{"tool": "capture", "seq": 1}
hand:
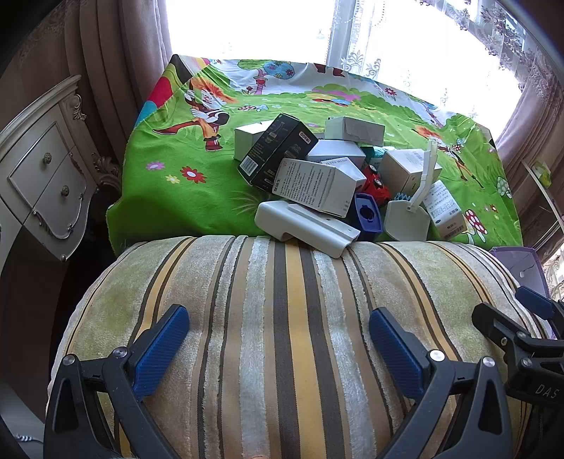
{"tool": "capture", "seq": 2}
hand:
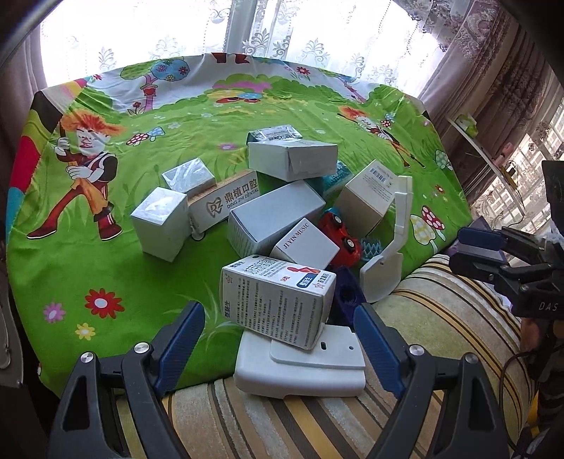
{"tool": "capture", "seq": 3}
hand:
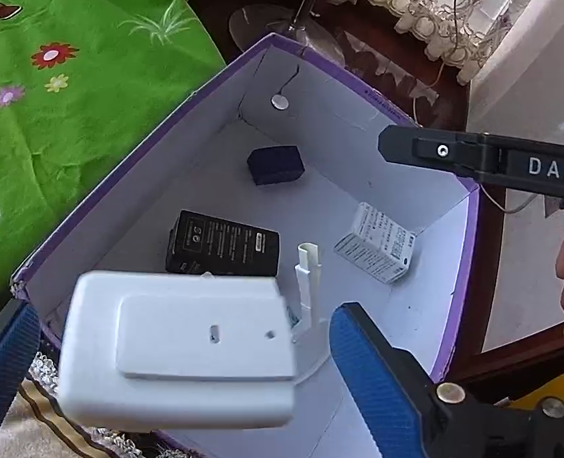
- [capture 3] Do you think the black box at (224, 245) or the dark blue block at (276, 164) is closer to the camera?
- Looking at the black box at (224, 245) and the dark blue block at (276, 164), what sits nearer the lens is the black box.
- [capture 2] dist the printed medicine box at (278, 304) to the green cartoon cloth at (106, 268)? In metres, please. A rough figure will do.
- The printed medicine box at (278, 304) and the green cartoon cloth at (106, 268) are 0.16 meters apart.
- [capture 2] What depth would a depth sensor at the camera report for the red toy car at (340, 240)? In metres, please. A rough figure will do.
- The distance from the camera to the red toy car at (340, 240) comes out to 0.19 meters.
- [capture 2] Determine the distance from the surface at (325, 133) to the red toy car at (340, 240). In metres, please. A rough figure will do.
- The actual distance between the surface at (325, 133) and the red toy car at (340, 240) is close to 0.26 meters.
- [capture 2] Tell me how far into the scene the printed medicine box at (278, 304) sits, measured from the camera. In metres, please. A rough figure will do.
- Looking through the camera, the printed medicine box at (278, 304) is about 0.12 meters away.
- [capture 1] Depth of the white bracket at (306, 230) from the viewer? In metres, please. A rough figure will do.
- The estimated depth of the white bracket at (306, 230) from the camera is 0.16 meters.
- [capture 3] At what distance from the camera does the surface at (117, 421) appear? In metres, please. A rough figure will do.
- The camera is separated from the surface at (117, 421) by 0.08 meters.
